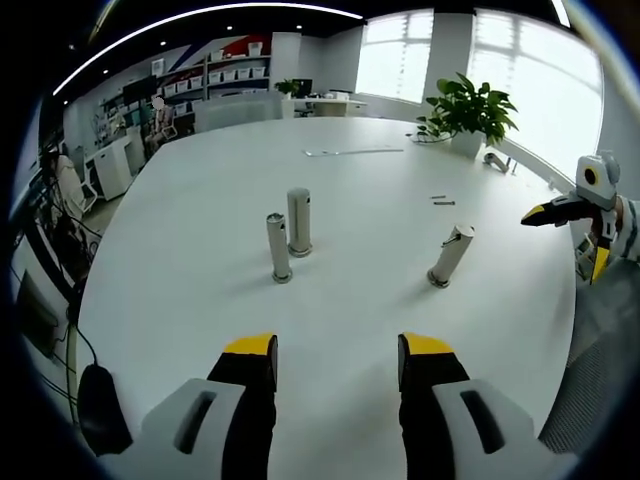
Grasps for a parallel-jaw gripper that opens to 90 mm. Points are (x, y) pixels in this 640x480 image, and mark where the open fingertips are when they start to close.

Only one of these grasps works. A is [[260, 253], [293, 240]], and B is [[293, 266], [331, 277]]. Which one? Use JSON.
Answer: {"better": "A", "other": "misses"}

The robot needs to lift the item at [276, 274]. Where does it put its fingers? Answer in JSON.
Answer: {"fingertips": [[254, 248], [303, 251]]}

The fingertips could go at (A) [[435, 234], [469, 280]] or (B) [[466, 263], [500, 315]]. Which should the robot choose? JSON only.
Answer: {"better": "A", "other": "finger_hits_object"}

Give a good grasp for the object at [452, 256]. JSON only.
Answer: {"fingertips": [[437, 241], [455, 271]]}

